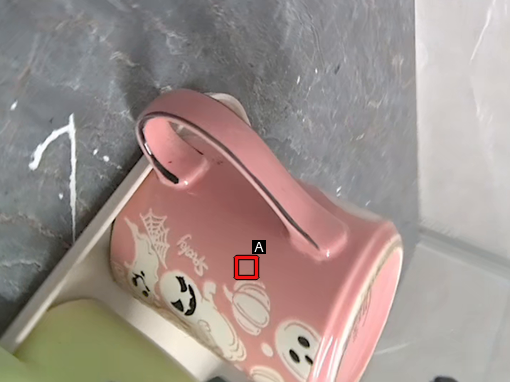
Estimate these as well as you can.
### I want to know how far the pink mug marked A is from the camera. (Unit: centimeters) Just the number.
19.2

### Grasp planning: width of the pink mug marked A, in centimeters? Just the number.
8.2

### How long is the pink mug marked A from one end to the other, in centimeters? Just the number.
13.4

